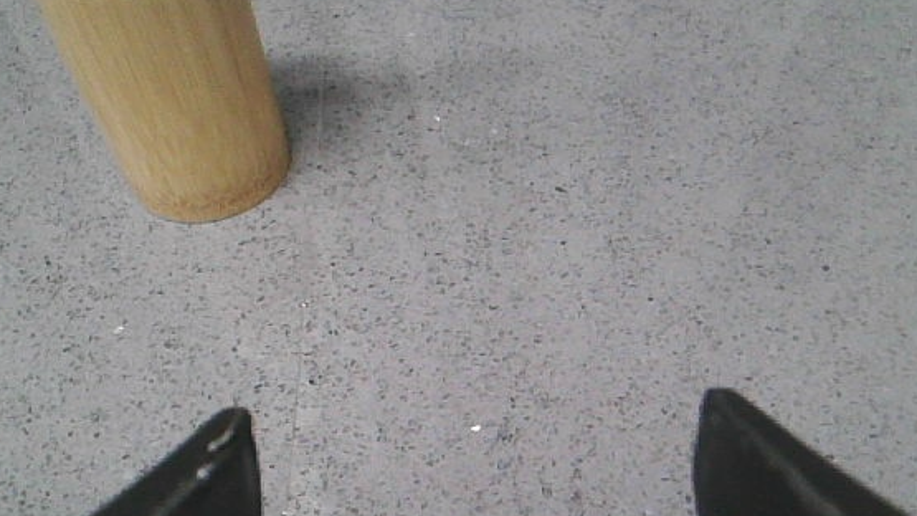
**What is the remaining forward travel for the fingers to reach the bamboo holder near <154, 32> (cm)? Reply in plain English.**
Measured along the approach axis, the fingertips are short of the bamboo holder near <154, 32> by 21.0 cm.

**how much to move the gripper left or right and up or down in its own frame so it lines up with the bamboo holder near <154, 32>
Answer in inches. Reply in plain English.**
To center the bamboo holder near <154, 32> on the tool axis, the gripper moves 4.8 in left and 1.4 in up.

